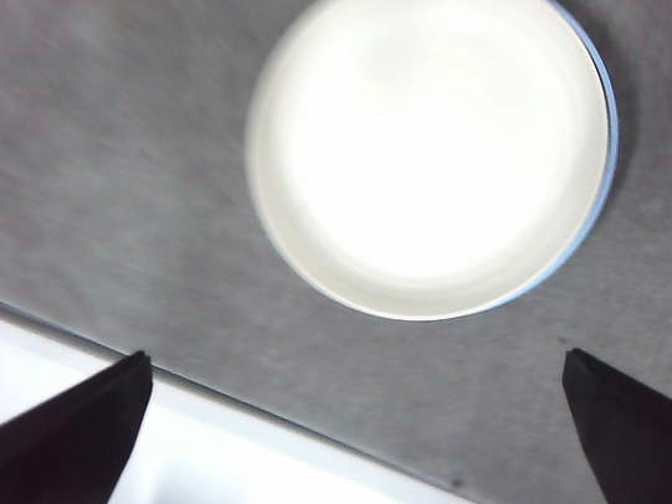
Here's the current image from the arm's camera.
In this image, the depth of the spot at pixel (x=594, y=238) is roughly 309 millimetres.
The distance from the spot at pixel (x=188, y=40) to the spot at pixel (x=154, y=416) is 281 millimetres.
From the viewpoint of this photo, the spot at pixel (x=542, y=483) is 327 millimetres away.
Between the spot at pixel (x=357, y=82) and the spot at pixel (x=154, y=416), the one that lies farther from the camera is the spot at pixel (x=154, y=416).
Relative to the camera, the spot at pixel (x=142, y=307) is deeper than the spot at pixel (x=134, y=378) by 321 millimetres.
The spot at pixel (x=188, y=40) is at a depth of 406 millimetres.
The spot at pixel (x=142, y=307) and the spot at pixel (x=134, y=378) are 339 millimetres apart.
